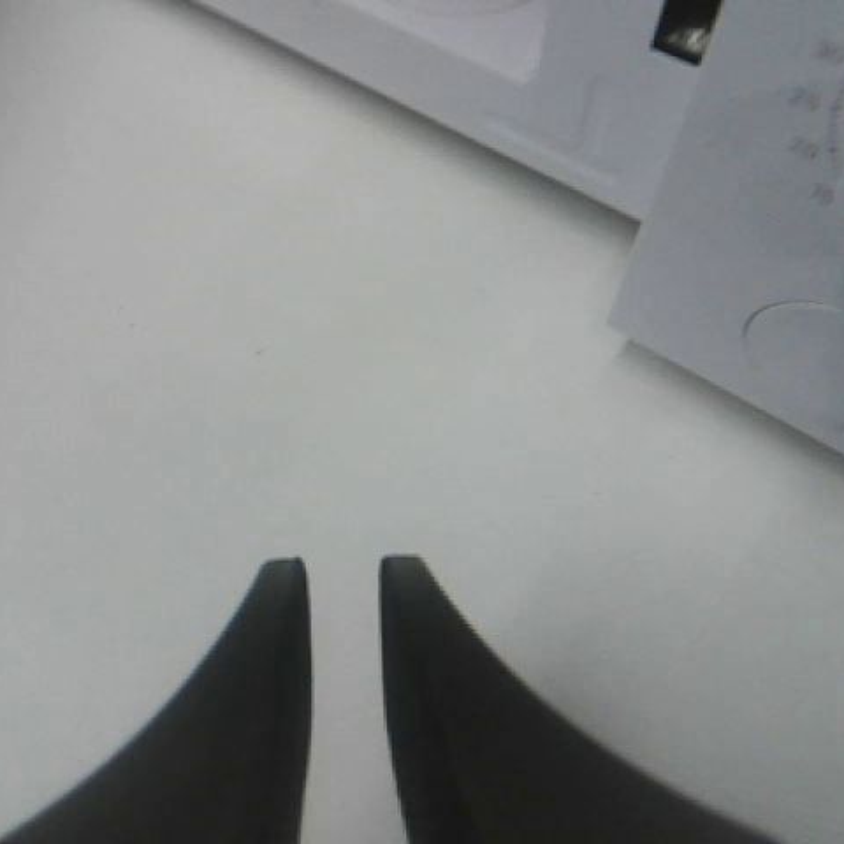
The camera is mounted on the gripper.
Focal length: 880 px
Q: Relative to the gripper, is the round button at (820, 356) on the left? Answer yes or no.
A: No.
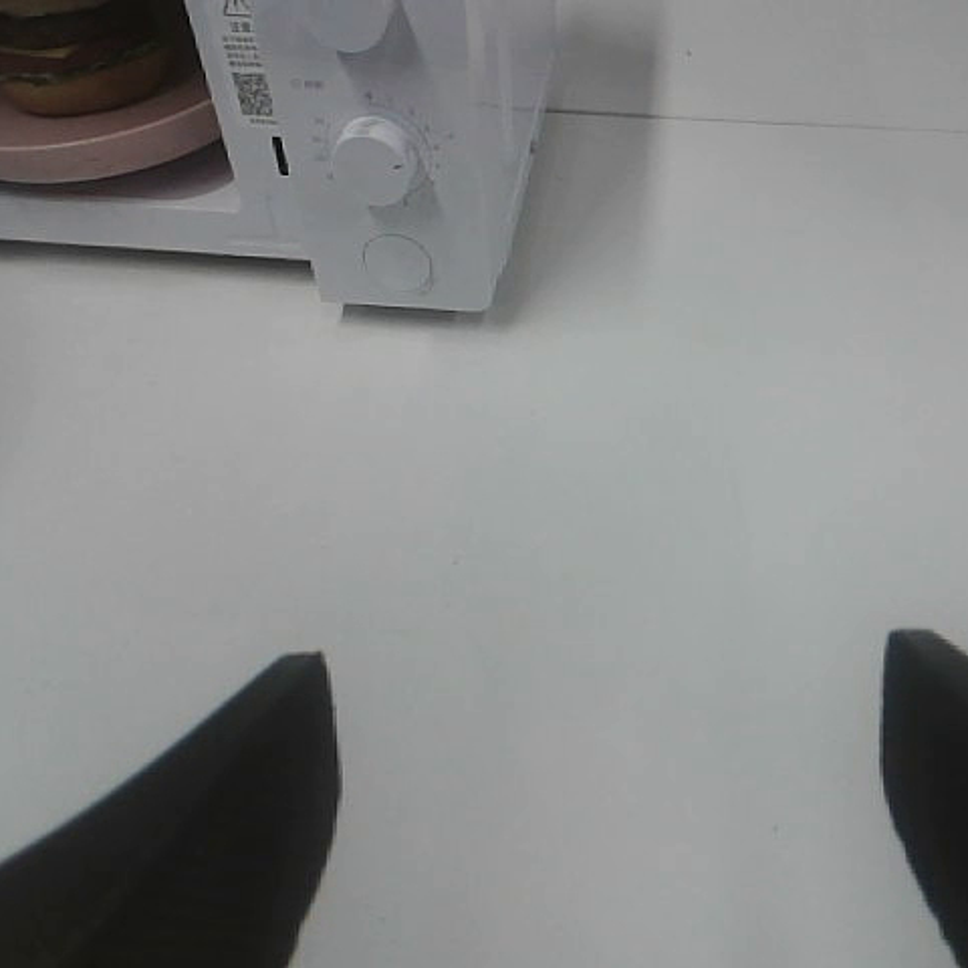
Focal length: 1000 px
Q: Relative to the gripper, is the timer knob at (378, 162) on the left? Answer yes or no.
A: Yes.
